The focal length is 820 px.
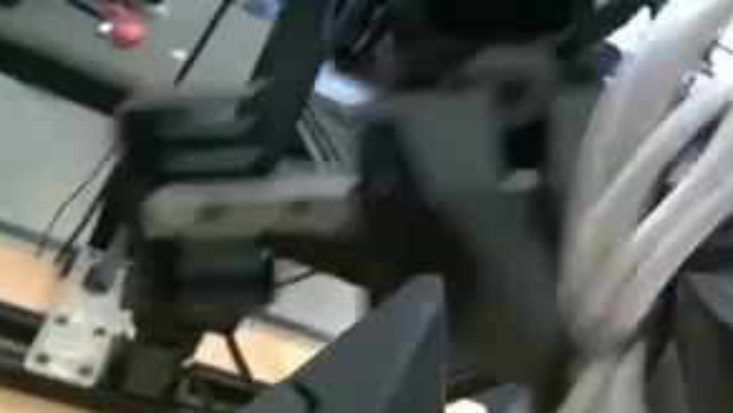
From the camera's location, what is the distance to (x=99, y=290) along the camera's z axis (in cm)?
73.5

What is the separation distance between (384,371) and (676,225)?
0.049 metres

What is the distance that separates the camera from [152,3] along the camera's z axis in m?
1.164

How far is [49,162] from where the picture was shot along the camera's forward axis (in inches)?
111.42

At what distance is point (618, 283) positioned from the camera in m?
0.113

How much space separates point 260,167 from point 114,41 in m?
0.838

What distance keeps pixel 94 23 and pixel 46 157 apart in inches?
78.42

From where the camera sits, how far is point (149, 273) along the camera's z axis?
205 mm

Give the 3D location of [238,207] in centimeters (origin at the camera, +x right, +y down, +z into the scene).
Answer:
(-2.9, 0.0, 19.8)

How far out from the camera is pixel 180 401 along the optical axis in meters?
0.679

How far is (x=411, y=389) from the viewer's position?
0.264 feet

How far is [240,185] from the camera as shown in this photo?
0.200 m

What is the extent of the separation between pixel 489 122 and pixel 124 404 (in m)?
0.545

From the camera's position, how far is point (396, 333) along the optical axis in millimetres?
87

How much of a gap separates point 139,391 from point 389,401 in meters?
0.627

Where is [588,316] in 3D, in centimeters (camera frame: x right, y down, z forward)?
(3.3, 1.6, 12.0)

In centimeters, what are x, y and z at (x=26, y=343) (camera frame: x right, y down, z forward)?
(-25.5, 10.3, 66.9)
